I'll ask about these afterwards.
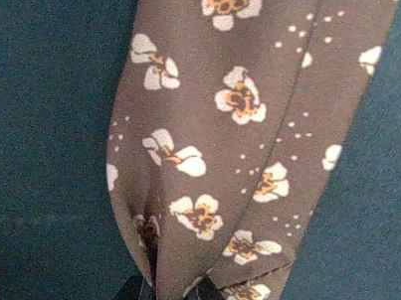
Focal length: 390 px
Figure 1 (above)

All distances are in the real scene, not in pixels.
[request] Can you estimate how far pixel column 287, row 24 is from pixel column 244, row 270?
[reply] 5.3 centimetres
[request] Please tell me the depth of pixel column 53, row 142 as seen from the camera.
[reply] 9.1 centimetres
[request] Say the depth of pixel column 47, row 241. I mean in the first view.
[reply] 10.3 centimetres
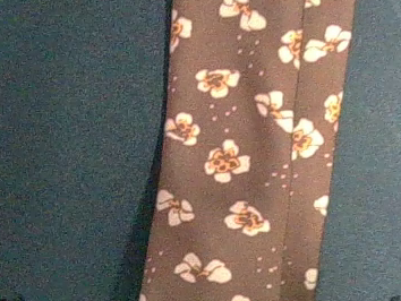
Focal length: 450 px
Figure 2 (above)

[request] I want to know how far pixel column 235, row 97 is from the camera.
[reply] 11.4 centimetres
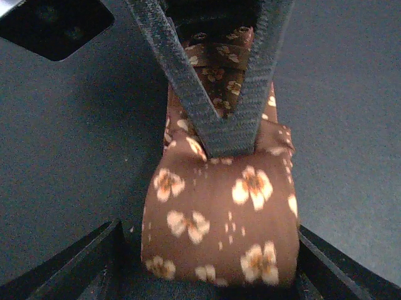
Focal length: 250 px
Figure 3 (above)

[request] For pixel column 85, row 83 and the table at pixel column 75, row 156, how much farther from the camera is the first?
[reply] 2.2 centimetres
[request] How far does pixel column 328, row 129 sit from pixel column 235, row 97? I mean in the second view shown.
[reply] 2.6 centimetres
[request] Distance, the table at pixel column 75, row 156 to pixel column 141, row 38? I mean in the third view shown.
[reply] 8.8 centimetres
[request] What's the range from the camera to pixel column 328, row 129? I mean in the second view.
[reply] 11.6 centimetres
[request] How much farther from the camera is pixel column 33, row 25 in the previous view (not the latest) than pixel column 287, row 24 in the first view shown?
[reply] 5.3 centimetres
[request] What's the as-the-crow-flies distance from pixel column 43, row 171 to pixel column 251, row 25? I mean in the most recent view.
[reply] 11.7 centimetres
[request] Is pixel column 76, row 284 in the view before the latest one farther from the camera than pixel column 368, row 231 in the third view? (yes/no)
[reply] Yes
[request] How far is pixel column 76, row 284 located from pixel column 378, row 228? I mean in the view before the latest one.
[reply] 8.5 centimetres
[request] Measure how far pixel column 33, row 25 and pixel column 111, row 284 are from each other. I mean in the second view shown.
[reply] 7.4 centimetres
